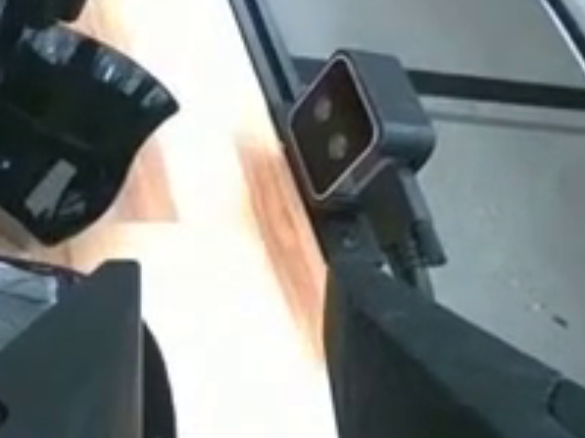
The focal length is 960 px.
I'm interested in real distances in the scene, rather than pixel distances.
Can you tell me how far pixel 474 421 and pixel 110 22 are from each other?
34.4 cm

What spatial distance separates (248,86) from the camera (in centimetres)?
40.3

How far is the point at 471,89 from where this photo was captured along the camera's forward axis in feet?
6.764

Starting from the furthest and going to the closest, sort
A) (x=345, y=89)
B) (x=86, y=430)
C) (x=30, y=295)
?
(x=345, y=89) > (x=30, y=295) > (x=86, y=430)

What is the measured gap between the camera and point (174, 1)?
417 mm

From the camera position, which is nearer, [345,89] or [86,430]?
[86,430]

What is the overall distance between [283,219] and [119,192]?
2.57 inches

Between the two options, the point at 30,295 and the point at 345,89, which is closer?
the point at 30,295

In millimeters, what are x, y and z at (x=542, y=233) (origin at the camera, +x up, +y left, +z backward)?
(-24, -457, -1867)

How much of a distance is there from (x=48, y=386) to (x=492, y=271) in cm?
171.1

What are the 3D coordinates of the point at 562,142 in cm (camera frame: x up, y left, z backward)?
(16.4, -55.5, -207.9)

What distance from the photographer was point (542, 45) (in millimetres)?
2293

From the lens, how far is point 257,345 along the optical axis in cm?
32.3

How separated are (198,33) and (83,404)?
13.95 inches

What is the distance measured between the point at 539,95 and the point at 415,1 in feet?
1.108

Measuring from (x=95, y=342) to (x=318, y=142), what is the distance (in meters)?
0.286

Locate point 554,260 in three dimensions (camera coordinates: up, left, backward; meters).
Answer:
(-0.071, -0.470, -1.838)

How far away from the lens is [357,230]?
0.362 m

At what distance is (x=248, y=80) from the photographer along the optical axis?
1.330 feet

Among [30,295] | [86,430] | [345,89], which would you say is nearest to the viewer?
[86,430]

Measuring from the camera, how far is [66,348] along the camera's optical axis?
8.0 cm

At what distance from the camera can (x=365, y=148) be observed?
0.343 metres
